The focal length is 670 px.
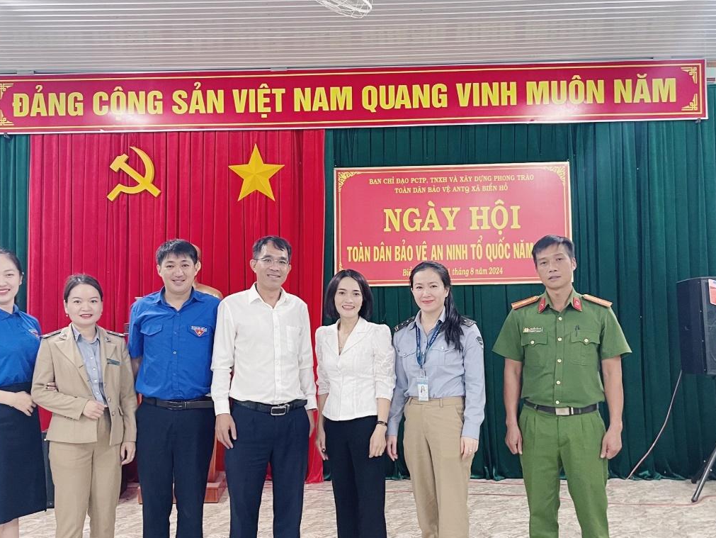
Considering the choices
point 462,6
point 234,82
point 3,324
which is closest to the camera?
point 3,324

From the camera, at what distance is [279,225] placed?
16.3ft

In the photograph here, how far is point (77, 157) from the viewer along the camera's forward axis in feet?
16.2

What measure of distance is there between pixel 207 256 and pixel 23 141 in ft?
5.46

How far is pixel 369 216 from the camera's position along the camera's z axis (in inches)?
196

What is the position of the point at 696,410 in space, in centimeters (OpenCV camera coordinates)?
(240, 101, 490)

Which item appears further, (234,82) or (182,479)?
(234,82)

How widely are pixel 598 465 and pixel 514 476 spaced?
262cm

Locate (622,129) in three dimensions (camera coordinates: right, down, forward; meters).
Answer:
(1.93, -1.02, 5.11)

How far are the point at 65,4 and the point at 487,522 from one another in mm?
3859

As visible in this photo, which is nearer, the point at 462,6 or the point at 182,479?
the point at 182,479

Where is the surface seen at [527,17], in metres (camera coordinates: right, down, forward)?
(1.04, -1.55, 4.31)

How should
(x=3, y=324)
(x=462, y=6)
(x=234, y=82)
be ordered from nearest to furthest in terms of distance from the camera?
(x=3, y=324) < (x=462, y=6) < (x=234, y=82)

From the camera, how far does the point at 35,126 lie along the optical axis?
482 centimetres

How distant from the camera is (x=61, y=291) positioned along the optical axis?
4892 mm

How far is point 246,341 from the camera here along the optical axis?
97.6 inches

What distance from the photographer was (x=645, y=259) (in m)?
5.01

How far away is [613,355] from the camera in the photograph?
8.24 ft

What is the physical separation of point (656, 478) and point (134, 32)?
4688mm

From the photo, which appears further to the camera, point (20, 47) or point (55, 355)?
point (20, 47)

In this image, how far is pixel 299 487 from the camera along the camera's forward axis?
2.50 meters

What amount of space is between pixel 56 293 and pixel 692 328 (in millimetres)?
4382

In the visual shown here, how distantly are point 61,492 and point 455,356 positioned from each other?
4.96ft
